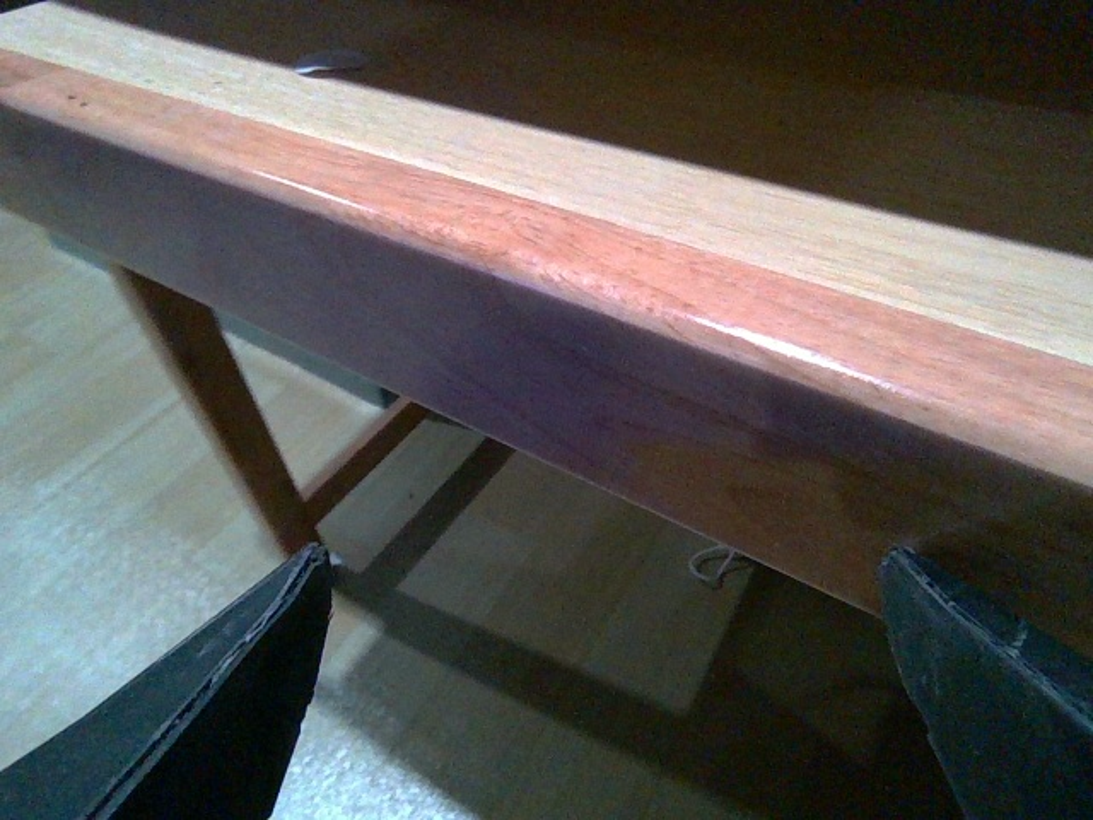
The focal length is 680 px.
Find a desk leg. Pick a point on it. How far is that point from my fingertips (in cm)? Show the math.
Where the fingertips would meet: at (600, 571), depth ≈ 10.0 cm
Desk leg: at (183, 328), depth ≈ 57.4 cm
Forward = object depth - fingertip depth = 57.4 - 10.0 = 47.4 cm
Right of the fingertips ≈ -31.6 cm
Down from the fingertips ≈ -9.8 cm
Distance = √(forward² + right² + down²) = √(47.4² + (-31.6)² + (-9.8)²) = 57.8 cm
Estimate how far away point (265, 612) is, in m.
0.08
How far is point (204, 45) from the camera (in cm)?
21.3
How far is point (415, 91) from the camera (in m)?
0.19
